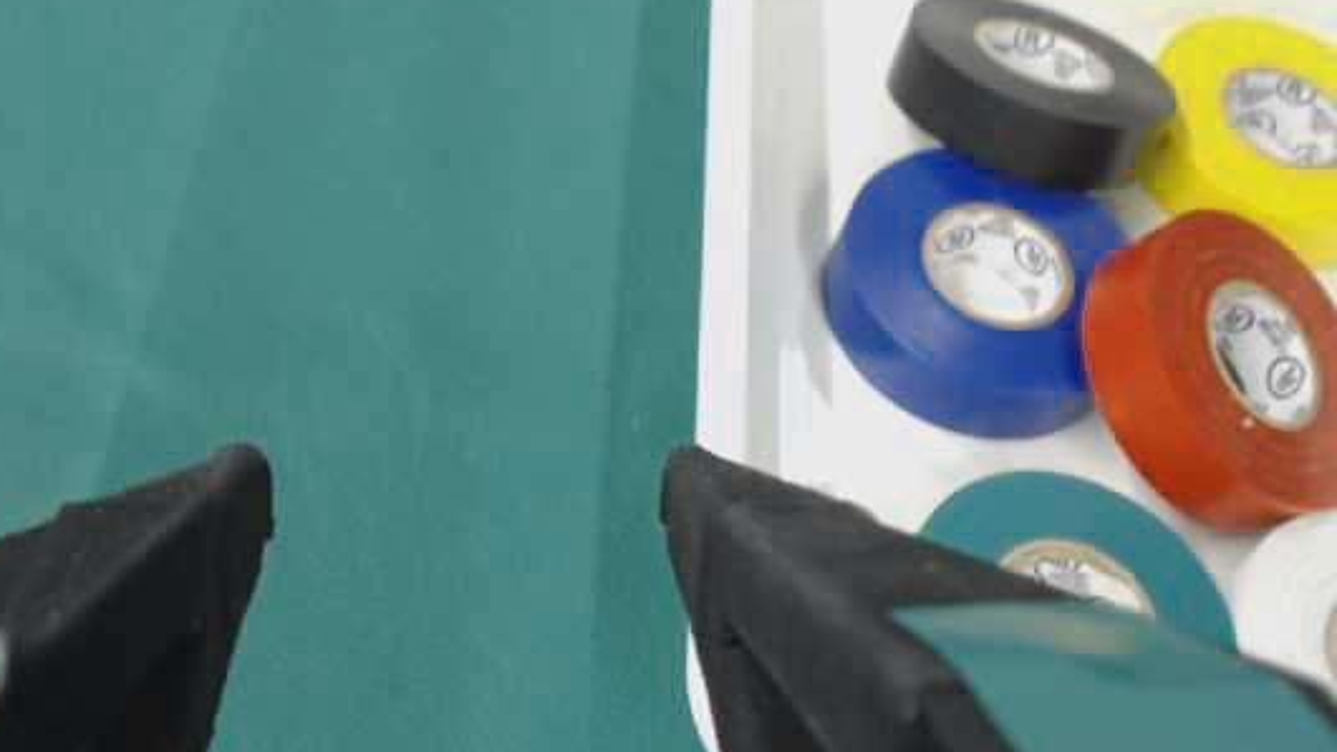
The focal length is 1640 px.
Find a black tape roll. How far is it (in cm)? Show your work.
Pixel: (1010, 82)
Endpoints: (902, 45), (1150, 138)
Span in the image = √((1150 - 902)² + (138 - 45)²) = 265 px
Physical span ≈ 6.4 cm
Distance = focal length · physical span / span in the image = 1640 · 6.4 / 265 = 39.6 cm
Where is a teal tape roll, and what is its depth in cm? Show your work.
Pixel: (1065, 531)
Endpoints: (959, 491), (1216, 589)
Span in the image = √((1216 - 959)² + (589 - 491)²) = 275 px
Physical span ≈ 5.9 cm
Distance = focal length · physical span / span in the image = 1640 · 5.9 / 275 = 35.2 cm
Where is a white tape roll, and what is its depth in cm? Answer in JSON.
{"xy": [1282, 589], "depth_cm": 35.4}
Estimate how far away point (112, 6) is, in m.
0.423
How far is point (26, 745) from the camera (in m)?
0.094
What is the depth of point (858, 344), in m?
0.387
